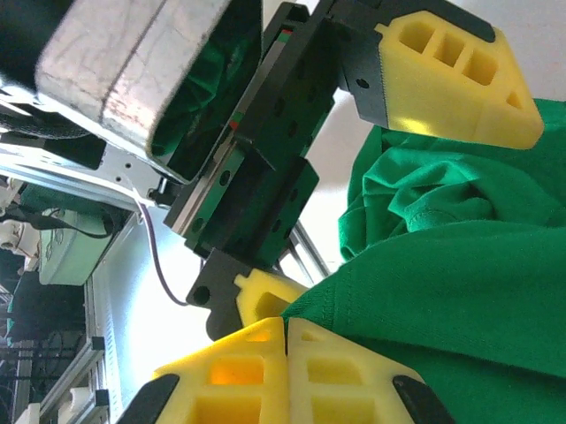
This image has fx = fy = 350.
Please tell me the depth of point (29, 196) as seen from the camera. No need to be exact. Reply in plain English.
About 722 millimetres from the camera.

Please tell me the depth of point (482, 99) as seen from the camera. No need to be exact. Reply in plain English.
About 115 millimetres from the camera.

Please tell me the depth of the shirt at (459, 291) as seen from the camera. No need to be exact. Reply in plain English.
About 106 millimetres from the camera.

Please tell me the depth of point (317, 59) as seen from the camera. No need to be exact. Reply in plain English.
About 129 millimetres from the camera.

